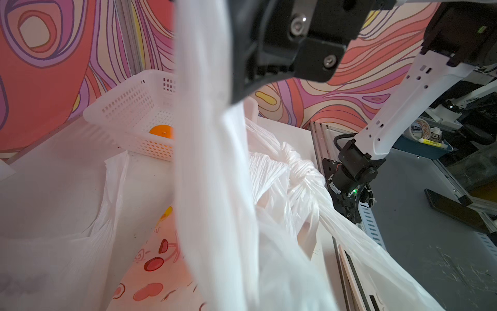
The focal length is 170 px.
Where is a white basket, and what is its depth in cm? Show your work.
Position in the image: (135, 107)
Edges: (127, 149), (129, 77)
Apparent size = √((129 - 127)² + (149 - 77)²) = 72 px
Real size ≈ 18.5 cm
Distance = focal length × real size / apparent size = 170 × 18.5 / 72 = 43.7 cm
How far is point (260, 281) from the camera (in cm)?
8.1
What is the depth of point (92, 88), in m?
0.535
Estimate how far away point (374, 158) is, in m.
0.376
